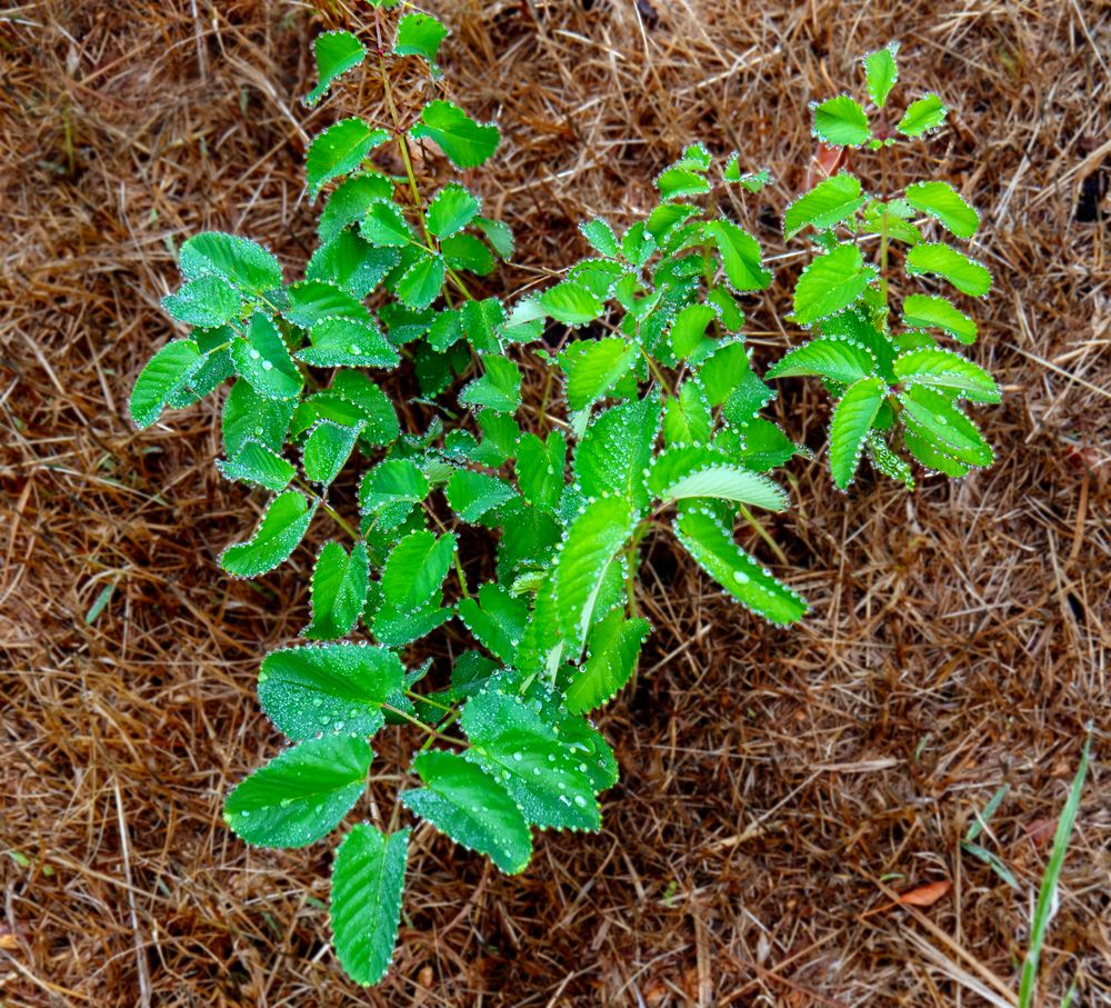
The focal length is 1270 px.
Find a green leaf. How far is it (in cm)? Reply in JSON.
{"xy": [368, 900], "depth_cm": 31.2}
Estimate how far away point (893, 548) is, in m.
0.456
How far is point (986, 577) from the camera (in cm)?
45.8
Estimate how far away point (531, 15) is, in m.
0.467
